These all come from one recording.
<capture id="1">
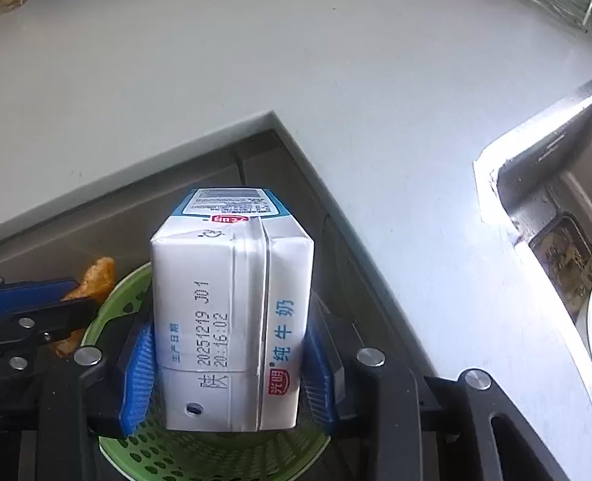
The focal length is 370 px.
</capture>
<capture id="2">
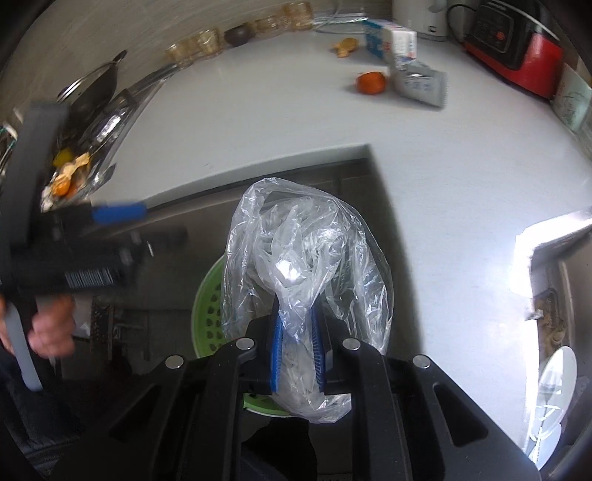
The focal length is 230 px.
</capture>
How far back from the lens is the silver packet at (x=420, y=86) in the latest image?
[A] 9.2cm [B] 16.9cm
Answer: B
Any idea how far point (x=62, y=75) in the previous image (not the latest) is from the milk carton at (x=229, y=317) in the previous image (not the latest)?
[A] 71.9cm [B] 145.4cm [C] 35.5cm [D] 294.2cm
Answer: C
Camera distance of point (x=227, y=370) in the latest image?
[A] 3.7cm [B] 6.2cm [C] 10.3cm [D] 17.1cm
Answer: B
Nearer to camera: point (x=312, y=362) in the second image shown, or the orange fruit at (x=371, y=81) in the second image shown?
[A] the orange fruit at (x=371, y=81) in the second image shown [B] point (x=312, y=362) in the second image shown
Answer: B
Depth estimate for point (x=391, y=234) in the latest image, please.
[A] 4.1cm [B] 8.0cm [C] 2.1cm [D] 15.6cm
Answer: D
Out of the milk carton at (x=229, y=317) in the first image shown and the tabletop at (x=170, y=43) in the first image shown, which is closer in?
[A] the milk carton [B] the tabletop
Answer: A
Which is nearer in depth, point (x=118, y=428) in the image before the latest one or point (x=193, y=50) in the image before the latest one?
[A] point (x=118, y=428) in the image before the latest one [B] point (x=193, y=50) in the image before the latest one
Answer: A
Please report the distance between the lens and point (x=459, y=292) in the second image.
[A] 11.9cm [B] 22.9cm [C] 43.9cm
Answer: A
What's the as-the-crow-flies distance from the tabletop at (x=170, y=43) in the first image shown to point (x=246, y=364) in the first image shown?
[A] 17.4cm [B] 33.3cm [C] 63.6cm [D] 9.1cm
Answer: B
